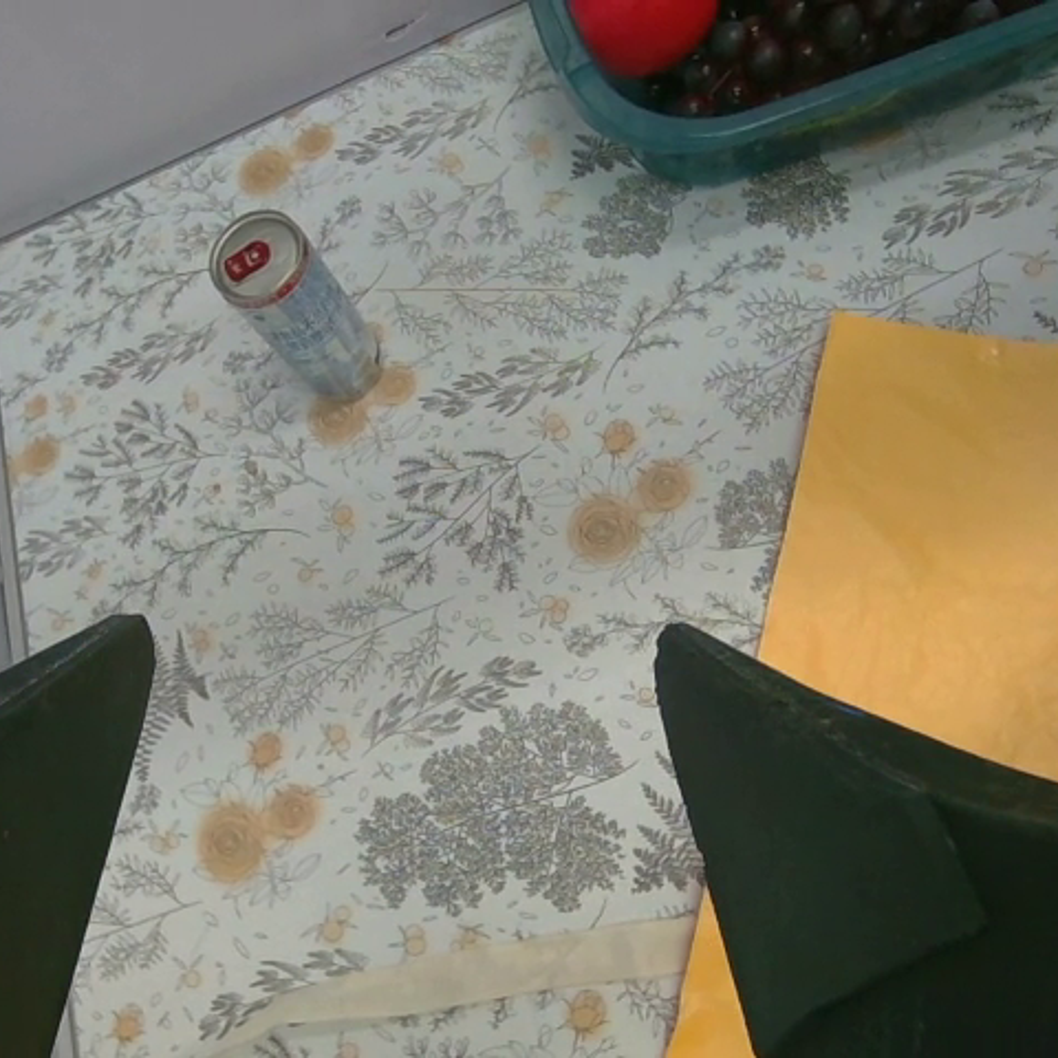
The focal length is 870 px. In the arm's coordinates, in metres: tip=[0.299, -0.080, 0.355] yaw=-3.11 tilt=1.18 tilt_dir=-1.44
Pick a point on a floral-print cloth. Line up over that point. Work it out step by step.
Floral-print cloth: pixel (408, 594)
Where the gripper would land: (560, 746)
Gap right in the picture: about -0.084 m
Gap up in the picture: about 0.088 m
Picture right, in the arm's axes = (cos(yaw), sin(yaw)) = (cos(-3.11), sin(-3.11)) = (-1.000, -0.032)
Picture up, in the arm's axes = (-sin(yaw), cos(yaw)) = (0.032, -1.000)
Move = gap right * picture right + gap up * picture up = -0.084 * (-1.000, -0.032) + 0.088 * (0.032, -1.000) = (0.087, -0.085) m
Goal = tip + move = (0.299, -0.080) + (0.087, -0.085) = (0.386, -0.165) m
Distance to move = sqrt(0.087^2 + (-0.085)^2) = 0.122 m
Lined up already (within 0.02 m)? 0.122 >= 0.02, so no
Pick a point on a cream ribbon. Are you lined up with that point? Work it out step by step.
Cream ribbon: pixel (633, 948)
Where the gripper would land: (560, 746)
Gap right in the picture: about 0.032 m
Gap up in the picture: about -0.100 m
Picture right, in the arm's axes = (cos(yaw), sin(yaw)) = (cos(-3.11), sin(-3.11)) = (-1.000, -0.032)
Picture up, in the arm's axes = (-sin(yaw), cos(yaw)) = (0.032, -1.000)
Move = gap right * picture right + gap up * picture up = 0.032 * (-1.000, -0.032) + (-0.100) * (0.032, -1.000) = (-0.035, 0.099) m
Goal = tip + move = (0.299, -0.080) + (-0.035, 0.099) = (0.264, 0.019) m
Distance to move = sqrt((-0.035)^2 + 0.099^2) = 0.105 m
Lined up (within 0.02 m)? 0.105 >= 0.02, so no
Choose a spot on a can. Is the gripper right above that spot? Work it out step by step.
Can: pixel (272, 274)
Where the gripper would land: (560, 746)
Gap right in the picture: about -0.121 m
Gap up in the picture: about 0.221 m
Picture right, in the arm's axes = (cos(yaw), sin(yaw)) = (cos(-3.11), sin(-3.11)) = (-1.000, -0.032)
Picture up, in the arm's axes = (-sin(yaw), cos(yaw)) = (0.032, -1.000)
Move = gap right * picture right + gap up * picture up = -0.121 * (-1.000, -0.032) + 0.221 * (0.032, -1.000) = (0.128, -0.217) m
Goal = tip + move = (0.299, -0.080) + (0.128, -0.217) = (0.427, -0.297) m
Distance to move = sqrt(0.128^2 + (-0.217)^2) = 0.252 m
Lined up (within 0.02 m)? 0.252 >= 0.02, so no
